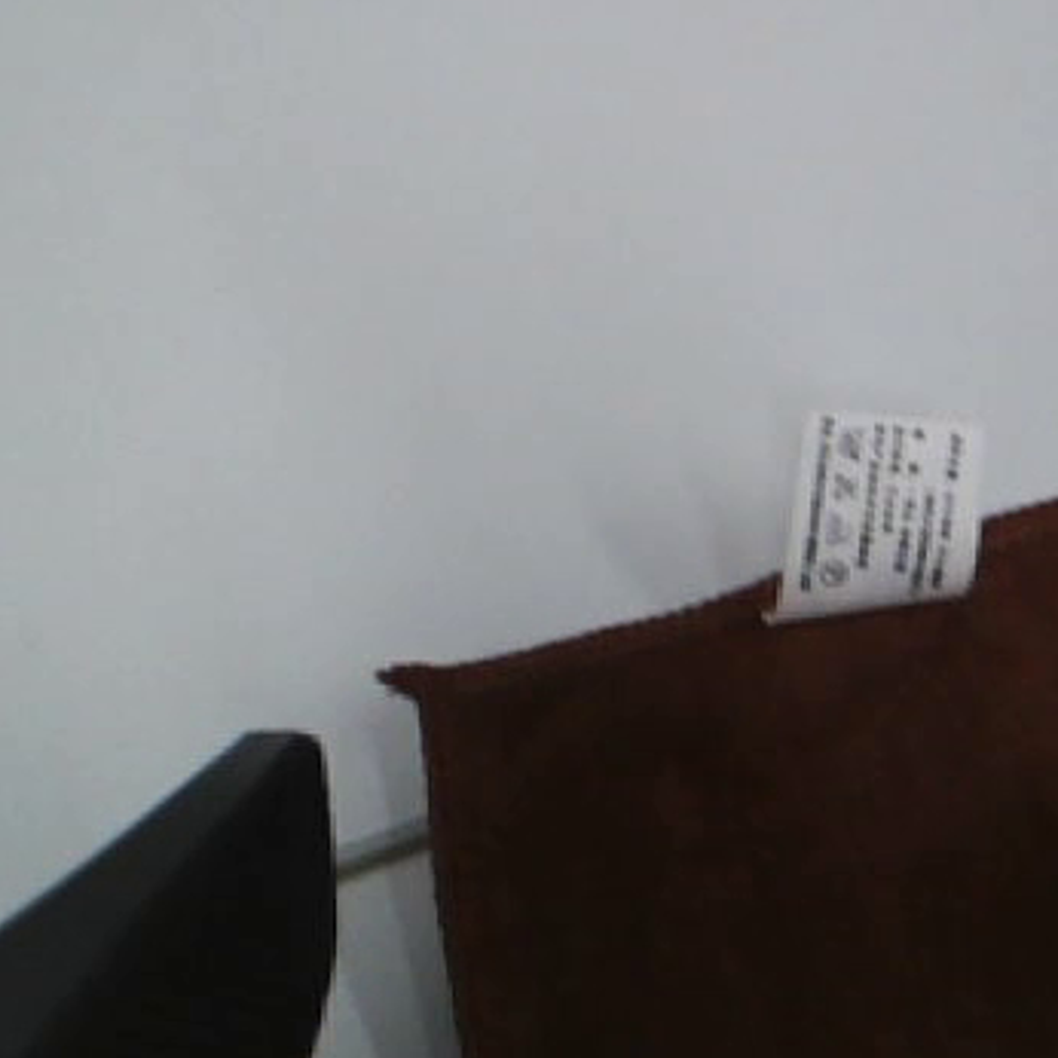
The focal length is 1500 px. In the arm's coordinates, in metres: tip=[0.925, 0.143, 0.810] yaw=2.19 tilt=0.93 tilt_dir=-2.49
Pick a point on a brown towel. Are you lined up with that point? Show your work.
Brown towel: pixel (772, 882)
Spot straight below the gripper: (731, 1055)
Gap right in the picture ≈ 0.005 m
Gap up in the picture ≈ 0.022 m
Picture right, in the arm's axes = (cos(yaw), sin(yaw)) = (cos(2.19), sin(2.19)) = (-0.580, 0.814)
Picture up, in the arm's axes = (-sin(yaw), cos(yaw)) = (-0.814, -0.580)
Move = gap right * picture right + gap up * picture up = 0.005 * (-0.580, 0.814) + 0.022 * (-0.814, -0.580) = (-0.021, -0.009) m
Goal = tip + move = (0.925, 0.143) + (-0.021, -0.009) = (0.904, 0.134) m
Distance to move = sqrt((-0.021)^2 + (-0.009)^2) = 0.023 m
Lined up (within 0.02 m)? 0.023 >= 0.02, so no
